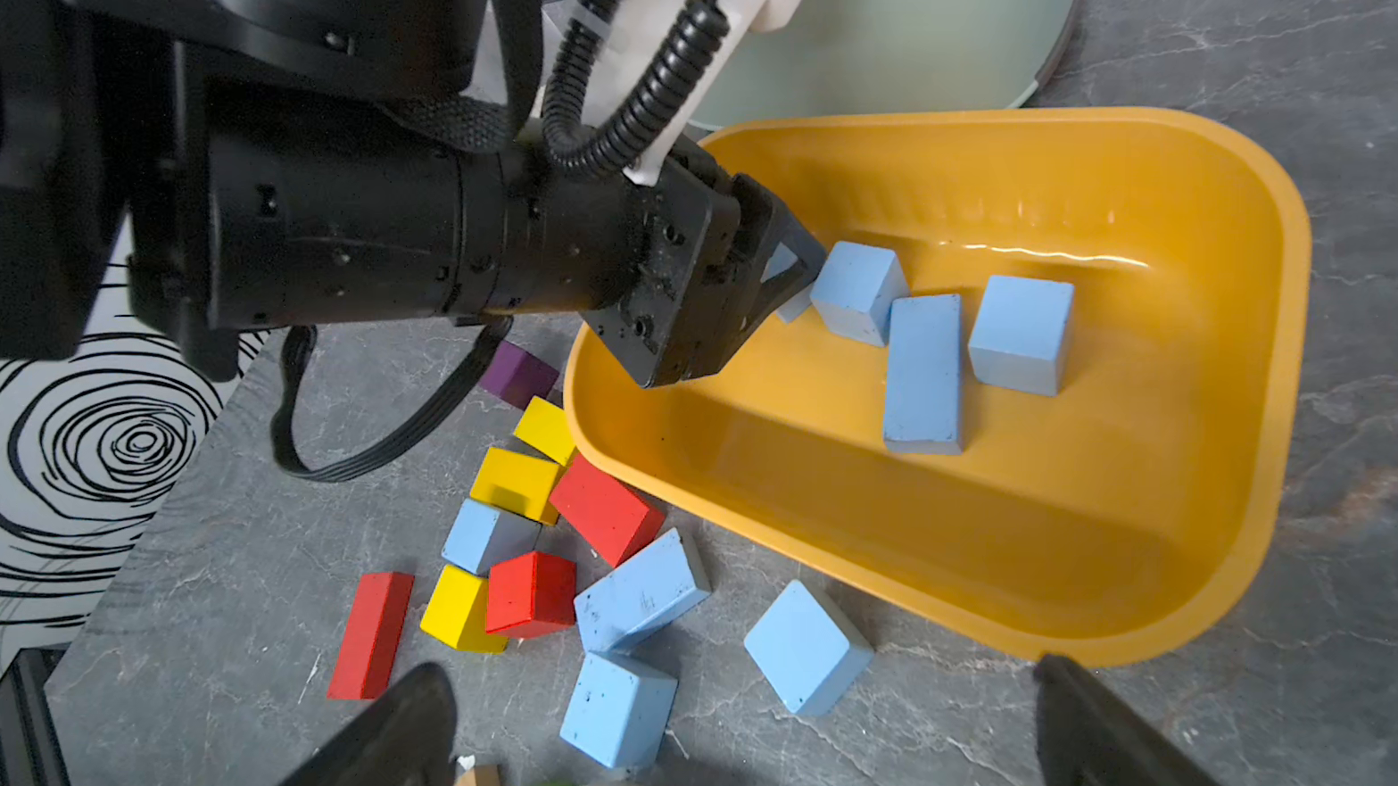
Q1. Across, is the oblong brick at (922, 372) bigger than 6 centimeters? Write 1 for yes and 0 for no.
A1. 0

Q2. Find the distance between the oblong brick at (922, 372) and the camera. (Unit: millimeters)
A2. Looks like 241 millimeters.

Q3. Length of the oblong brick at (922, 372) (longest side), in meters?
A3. About 0.062 meters, I think.

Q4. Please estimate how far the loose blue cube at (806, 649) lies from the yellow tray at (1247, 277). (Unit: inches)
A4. Somewhere around 7.0 inches.

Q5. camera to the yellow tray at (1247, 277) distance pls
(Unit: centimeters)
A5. The camera is 18.1 centimeters from the yellow tray at (1247, 277).

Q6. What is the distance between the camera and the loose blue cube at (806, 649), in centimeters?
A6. Depth: 20.6 centimeters.

